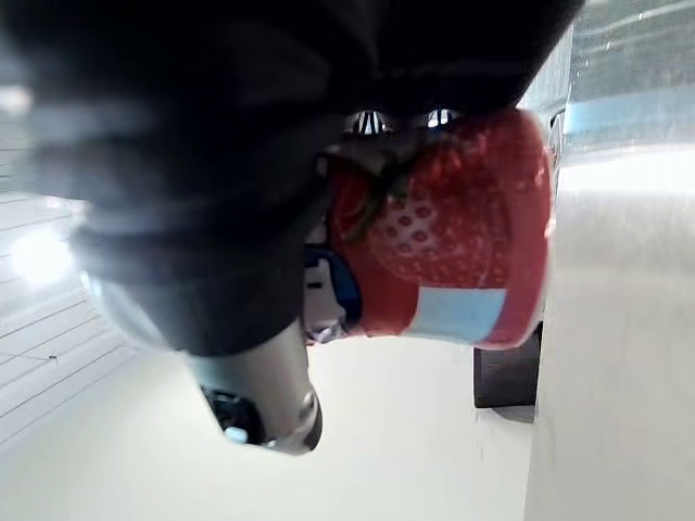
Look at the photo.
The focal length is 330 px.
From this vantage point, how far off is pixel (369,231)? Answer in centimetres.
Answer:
8.7
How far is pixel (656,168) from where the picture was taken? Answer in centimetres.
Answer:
28.7
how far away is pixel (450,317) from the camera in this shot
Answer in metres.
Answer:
0.092
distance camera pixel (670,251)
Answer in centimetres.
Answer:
26.2
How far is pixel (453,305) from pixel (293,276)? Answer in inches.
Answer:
1.8
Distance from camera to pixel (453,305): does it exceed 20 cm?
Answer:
No
